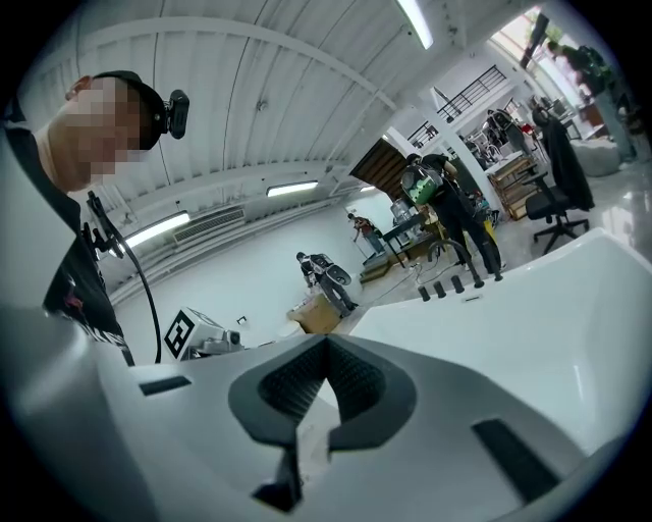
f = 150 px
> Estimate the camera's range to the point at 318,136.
Around 143.1 centimeters.
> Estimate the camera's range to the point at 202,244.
Estimated at 156.9 centimeters.
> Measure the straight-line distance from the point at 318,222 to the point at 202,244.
approx 201.3 centimeters
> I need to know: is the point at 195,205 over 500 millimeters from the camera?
Yep.
